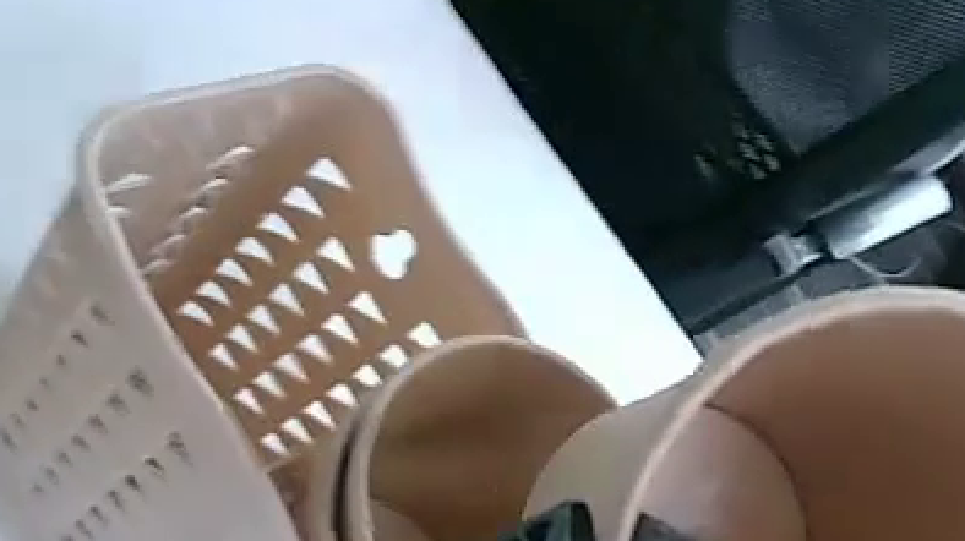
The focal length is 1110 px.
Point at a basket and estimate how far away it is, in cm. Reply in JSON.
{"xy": [248, 258], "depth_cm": 33.2}
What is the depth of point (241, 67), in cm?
43.2
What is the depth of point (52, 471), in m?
0.299
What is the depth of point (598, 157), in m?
0.763
